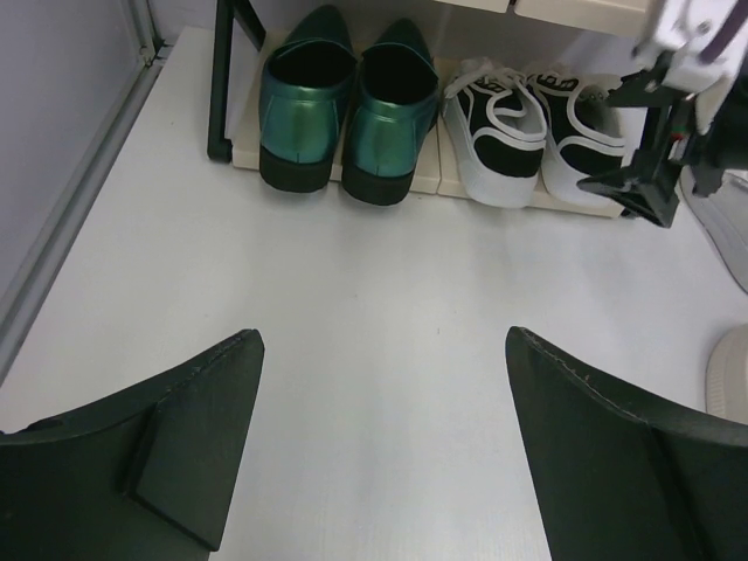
Does moving the green shoe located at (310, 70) a short way to the left in the image take it farther from the black-and-white sneaker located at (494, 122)?
[A] no
[B] yes
Answer:
[B]
Which thirds line would the black-and-white sneaker have to cross the centre of the frame to reach: right or left?
[A] left
[B] right
Answer:
[A]
To push the green shoe away from the gripper, which side of it should your hand go on, left or right, as seen from the camera?
[A] right
[B] left
Answer:
[A]
